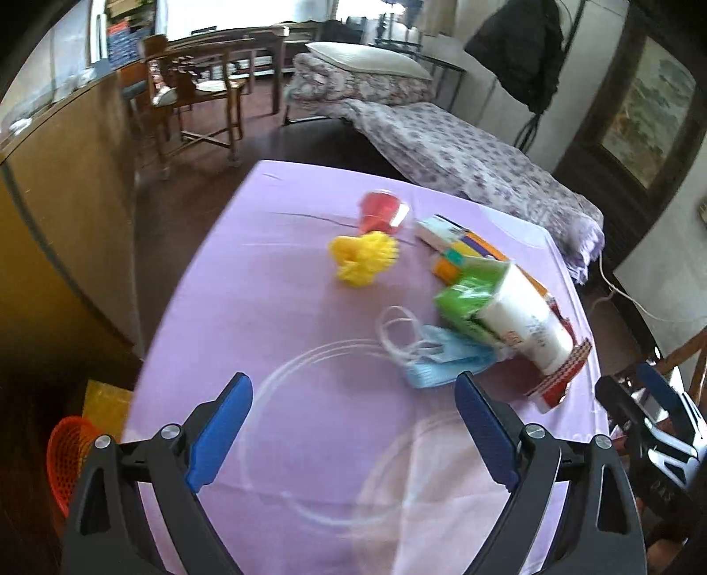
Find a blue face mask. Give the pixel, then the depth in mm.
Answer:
(446,358), 180 mm

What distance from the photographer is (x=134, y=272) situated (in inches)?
29.57

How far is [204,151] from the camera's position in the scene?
1.22 m

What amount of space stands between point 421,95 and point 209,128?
4.650 feet

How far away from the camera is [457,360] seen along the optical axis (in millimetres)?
185

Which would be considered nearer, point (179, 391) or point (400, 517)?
point (400, 517)

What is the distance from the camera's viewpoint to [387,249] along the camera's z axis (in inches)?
8.51

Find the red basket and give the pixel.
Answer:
(66, 460)

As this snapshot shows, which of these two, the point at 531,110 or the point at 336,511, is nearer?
the point at 336,511

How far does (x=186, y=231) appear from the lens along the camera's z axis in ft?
2.91

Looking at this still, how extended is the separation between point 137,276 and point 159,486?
1.02 meters

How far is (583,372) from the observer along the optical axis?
228 millimetres

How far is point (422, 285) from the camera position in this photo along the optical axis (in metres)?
0.25

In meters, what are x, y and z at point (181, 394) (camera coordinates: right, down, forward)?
(-0.129, 0.069, 0.164)

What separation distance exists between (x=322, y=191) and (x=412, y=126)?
1055 millimetres

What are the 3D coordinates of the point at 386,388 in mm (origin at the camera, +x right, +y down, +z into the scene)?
(24, 65, 194)

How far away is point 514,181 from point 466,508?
3.614 feet

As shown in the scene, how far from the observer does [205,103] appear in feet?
5.76

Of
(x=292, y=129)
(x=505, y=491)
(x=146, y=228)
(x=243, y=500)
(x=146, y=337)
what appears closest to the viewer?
(x=243, y=500)
